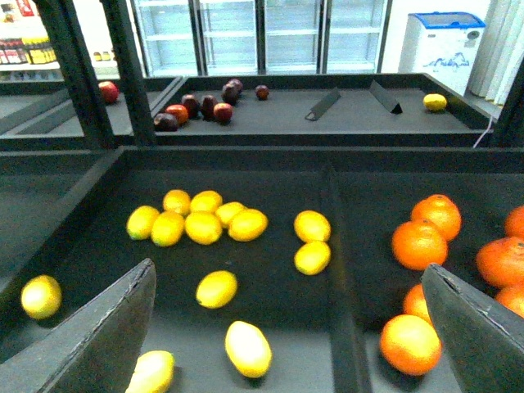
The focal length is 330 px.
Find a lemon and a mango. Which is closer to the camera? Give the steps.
Lemon: pixel (217, 288), depth ≈ 56.2 cm
Mango: pixel (247, 348), depth ≈ 45.4 cm
Comparison: 45.4 < 56.2
Closer: mango
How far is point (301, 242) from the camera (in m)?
0.715
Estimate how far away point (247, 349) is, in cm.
45.3
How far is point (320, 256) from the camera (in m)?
0.617
